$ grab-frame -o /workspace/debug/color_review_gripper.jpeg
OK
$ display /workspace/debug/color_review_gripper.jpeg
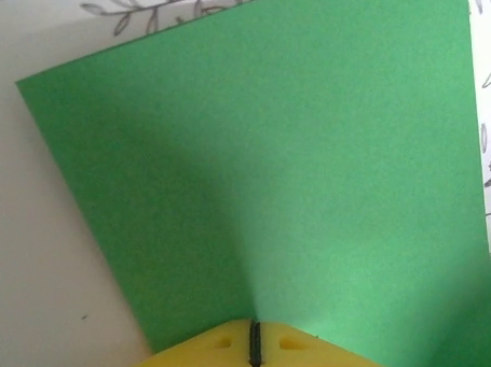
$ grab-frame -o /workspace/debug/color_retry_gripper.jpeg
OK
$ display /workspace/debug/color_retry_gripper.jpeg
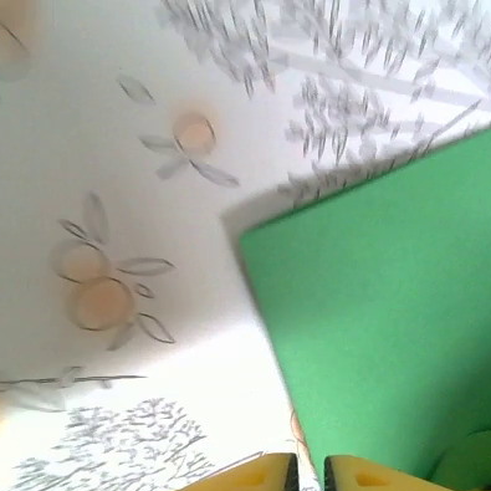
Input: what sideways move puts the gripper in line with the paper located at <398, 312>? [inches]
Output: 1.0 in to the right
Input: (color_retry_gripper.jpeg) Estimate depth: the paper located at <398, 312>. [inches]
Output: About 5.7 in
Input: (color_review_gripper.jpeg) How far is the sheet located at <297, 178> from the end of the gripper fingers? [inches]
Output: About 1.5 in
